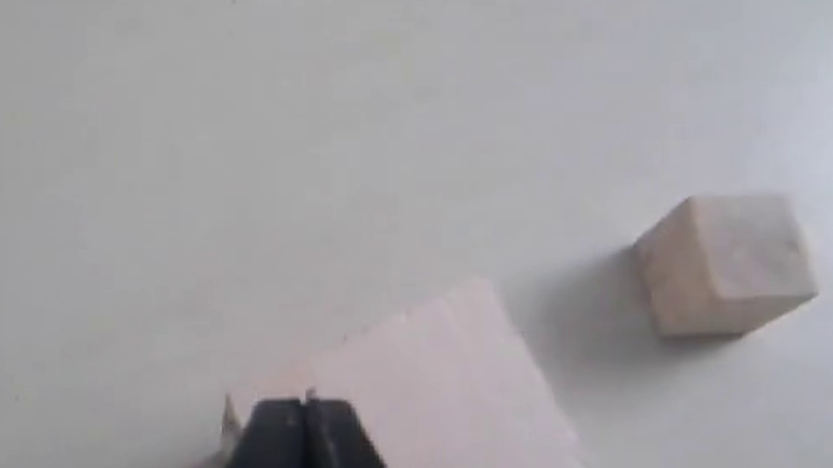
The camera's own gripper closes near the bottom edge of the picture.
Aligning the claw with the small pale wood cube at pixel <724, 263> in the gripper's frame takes 141 mm to the right and 37 mm down.
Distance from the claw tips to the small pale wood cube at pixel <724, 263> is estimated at 219 mm.
